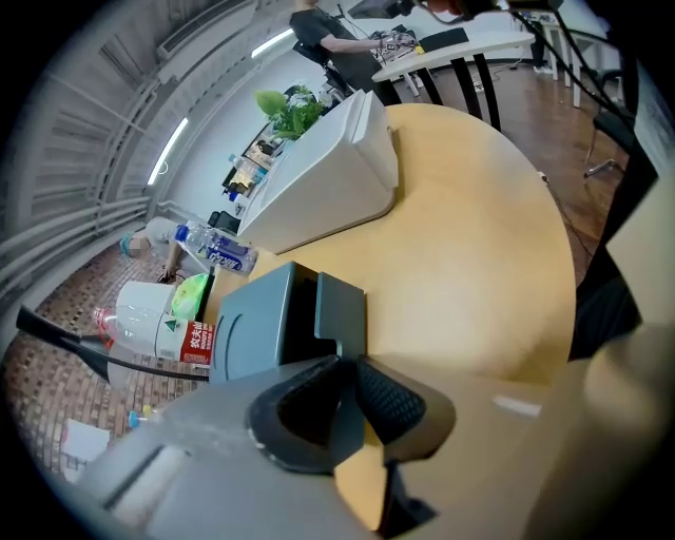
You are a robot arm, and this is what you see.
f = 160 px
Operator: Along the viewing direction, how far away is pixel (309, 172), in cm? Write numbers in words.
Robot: Twelve centimetres.
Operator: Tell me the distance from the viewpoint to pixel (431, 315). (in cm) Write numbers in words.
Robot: Nine centimetres.
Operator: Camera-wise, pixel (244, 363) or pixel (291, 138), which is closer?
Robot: Pixel (244, 363).
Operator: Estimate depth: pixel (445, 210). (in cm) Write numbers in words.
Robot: Eleven centimetres.
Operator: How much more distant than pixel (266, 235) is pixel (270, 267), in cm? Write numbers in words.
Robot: Seven centimetres.
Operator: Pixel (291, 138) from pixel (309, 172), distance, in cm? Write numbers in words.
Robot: Thirty-two centimetres.
